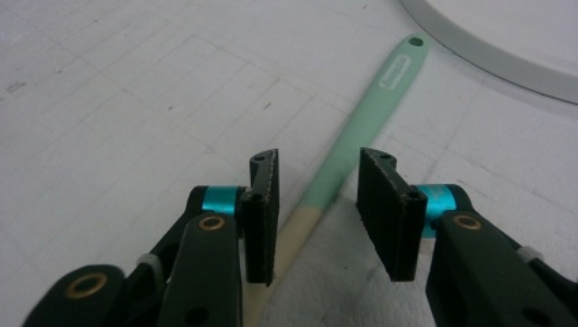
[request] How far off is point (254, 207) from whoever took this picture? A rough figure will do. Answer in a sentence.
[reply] It's roughly 67 millimeters from the lens.
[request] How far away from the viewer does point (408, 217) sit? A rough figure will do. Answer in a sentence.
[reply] That's 67 millimeters.
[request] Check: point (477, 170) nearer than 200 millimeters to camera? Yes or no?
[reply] yes
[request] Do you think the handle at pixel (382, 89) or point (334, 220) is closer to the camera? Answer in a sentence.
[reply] Point (334, 220) is in front.
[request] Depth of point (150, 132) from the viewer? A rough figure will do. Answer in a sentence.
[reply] It's about 129 millimeters away.
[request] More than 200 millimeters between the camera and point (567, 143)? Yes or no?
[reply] no
